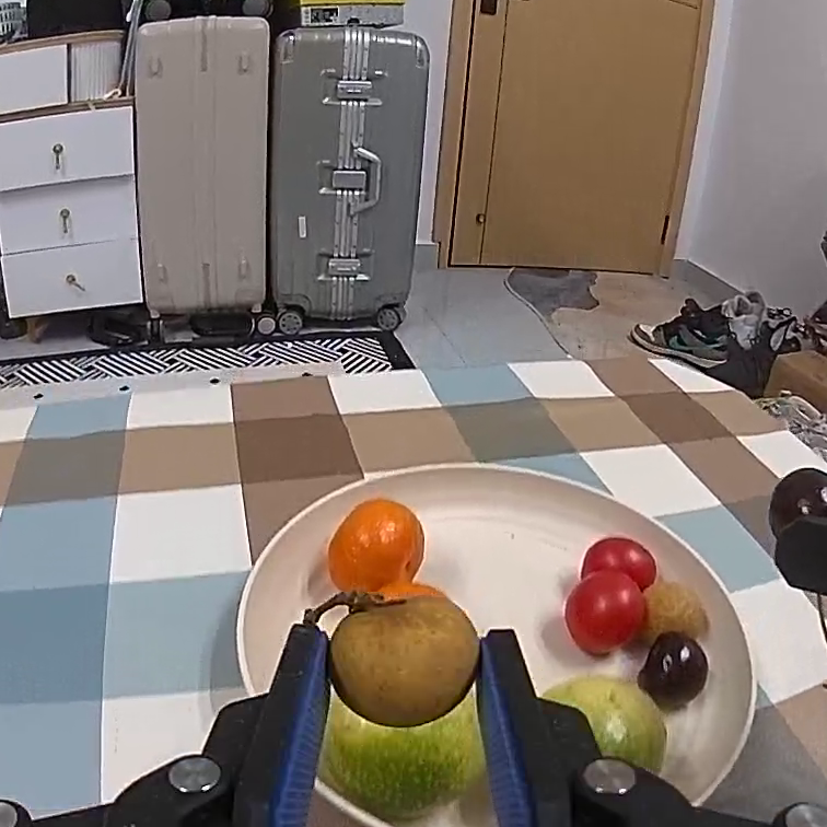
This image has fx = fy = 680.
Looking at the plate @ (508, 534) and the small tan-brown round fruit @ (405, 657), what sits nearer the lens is the small tan-brown round fruit.
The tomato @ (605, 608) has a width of 3 centimetres.
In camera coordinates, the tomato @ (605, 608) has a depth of 24 centimetres.
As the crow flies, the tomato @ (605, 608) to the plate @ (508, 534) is 8 centimetres.
